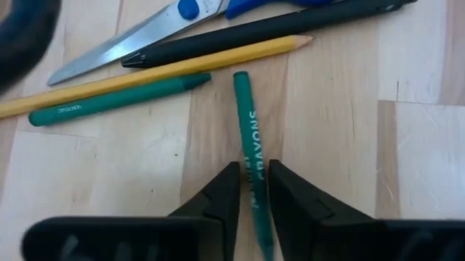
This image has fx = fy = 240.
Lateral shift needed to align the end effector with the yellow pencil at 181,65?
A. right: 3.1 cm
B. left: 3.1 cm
B
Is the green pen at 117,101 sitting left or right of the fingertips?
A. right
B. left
B
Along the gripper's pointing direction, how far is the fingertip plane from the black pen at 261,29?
0.6 cm
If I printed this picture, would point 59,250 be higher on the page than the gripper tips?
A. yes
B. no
B
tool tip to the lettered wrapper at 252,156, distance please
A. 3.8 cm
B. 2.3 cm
B
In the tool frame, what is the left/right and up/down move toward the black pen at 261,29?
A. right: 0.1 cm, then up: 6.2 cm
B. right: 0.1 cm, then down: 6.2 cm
A
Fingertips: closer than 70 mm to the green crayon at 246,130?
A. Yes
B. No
A
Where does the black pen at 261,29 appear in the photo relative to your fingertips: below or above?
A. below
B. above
B
